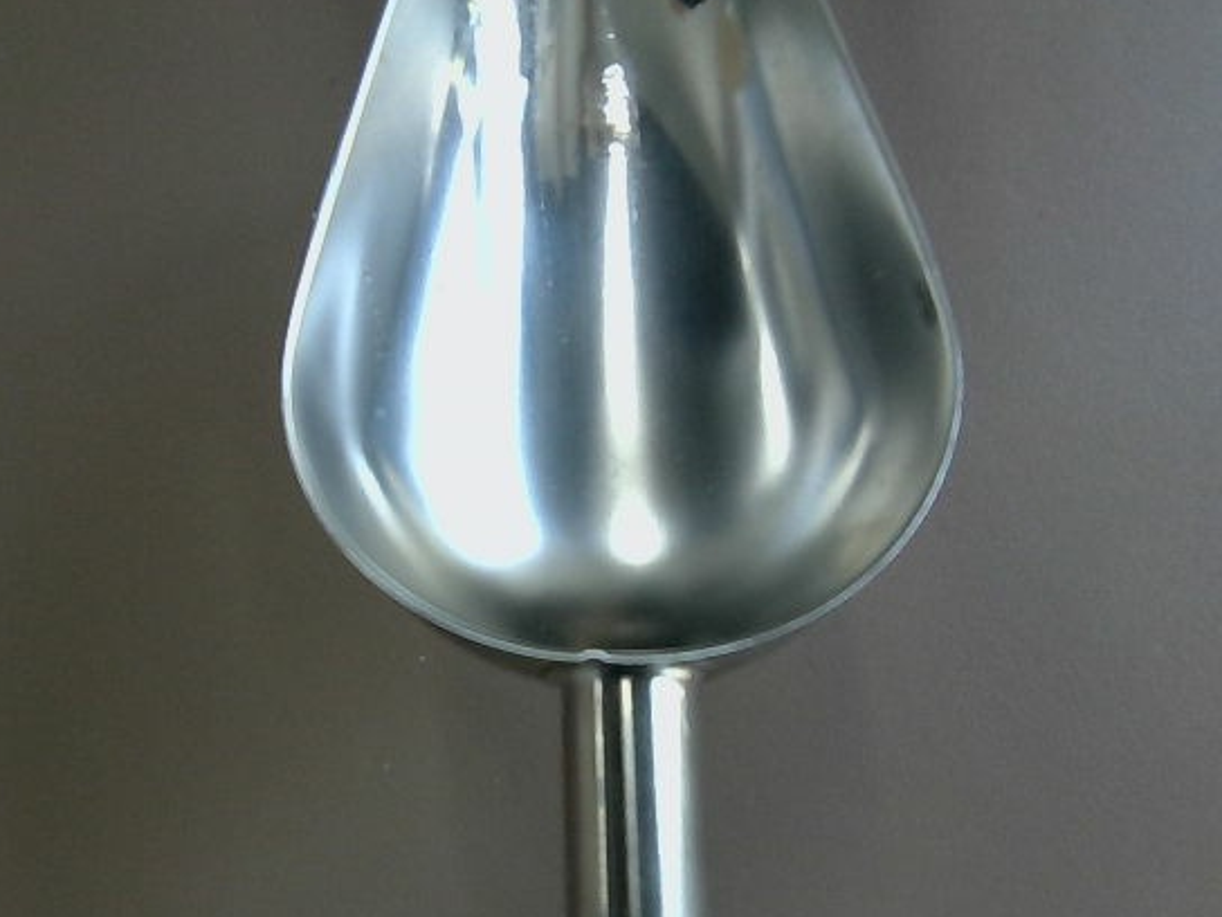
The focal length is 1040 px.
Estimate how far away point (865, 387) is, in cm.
15.9
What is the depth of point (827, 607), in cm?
13.9
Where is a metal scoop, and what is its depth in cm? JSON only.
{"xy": [621, 356], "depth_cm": 15.2}
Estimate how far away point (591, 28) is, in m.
0.175
